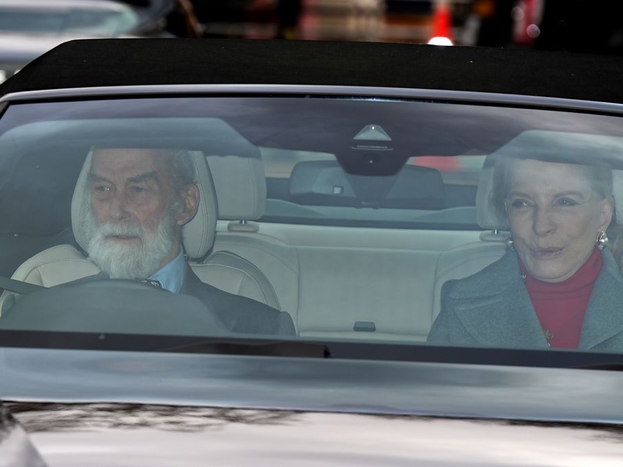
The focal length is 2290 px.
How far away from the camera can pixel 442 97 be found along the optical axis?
4.96m

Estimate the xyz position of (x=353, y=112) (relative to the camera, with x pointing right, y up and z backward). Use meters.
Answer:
(0.09, 0.26, -5.00)

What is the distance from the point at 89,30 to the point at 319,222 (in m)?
9.46

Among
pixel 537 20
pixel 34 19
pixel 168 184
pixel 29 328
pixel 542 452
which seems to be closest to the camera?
pixel 542 452

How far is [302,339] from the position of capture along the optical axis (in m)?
4.17

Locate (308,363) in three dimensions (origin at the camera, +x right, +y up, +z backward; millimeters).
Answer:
(-5, -222, -3920)

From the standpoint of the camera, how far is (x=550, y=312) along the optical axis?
4.81 meters

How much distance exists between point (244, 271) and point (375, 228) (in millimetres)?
526

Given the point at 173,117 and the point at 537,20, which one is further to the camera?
the point at 537,20

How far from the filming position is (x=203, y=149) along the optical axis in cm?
515

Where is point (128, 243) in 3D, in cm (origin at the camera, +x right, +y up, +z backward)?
(-40, -2, -495)

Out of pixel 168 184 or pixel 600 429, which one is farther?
pixel 168 184

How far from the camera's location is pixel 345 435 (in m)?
3.46

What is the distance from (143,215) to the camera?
5.04m

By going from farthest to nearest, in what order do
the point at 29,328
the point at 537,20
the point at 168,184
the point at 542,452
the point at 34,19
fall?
the point at 537,20 > the point at 34,19 > the point at 168,184 > the point at 29,328 > the point at 542,452

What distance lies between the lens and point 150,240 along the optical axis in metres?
5.00

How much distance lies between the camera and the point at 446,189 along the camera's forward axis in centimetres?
561

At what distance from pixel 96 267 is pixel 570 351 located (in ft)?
4.06

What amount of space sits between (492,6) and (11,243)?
3153 cm

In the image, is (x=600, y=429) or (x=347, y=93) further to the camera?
(x=347, y=93)

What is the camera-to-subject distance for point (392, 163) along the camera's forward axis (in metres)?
5.48

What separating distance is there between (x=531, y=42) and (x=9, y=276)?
31609mm

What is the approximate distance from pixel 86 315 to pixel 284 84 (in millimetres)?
887
